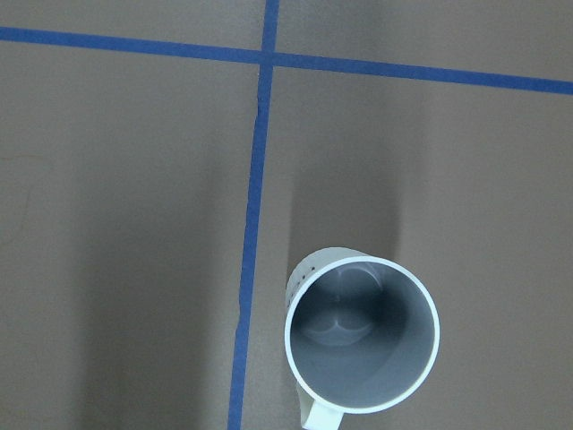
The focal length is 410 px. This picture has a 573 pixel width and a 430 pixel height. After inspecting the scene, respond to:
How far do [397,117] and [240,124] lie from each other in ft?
0.39

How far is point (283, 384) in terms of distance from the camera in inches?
12.27

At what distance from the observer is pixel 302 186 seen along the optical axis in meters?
0.31

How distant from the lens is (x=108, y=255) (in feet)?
1.00

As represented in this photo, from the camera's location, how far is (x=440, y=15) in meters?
0.31

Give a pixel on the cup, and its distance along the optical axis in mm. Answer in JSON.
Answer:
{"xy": [363, 334], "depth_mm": 310}

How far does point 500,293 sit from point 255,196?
201 millimetres

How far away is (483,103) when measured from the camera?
1.031 ft

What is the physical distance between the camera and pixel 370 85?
0.31 meters

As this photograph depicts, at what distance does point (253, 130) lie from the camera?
309 mm

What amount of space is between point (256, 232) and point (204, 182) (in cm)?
5.4

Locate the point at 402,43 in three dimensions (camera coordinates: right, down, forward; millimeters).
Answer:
(86, -128, 312)

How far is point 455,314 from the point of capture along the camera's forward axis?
1.036 ft

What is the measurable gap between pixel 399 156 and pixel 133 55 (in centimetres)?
21.1

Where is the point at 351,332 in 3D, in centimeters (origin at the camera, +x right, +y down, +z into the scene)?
(4.8, 8.9, 31.0)
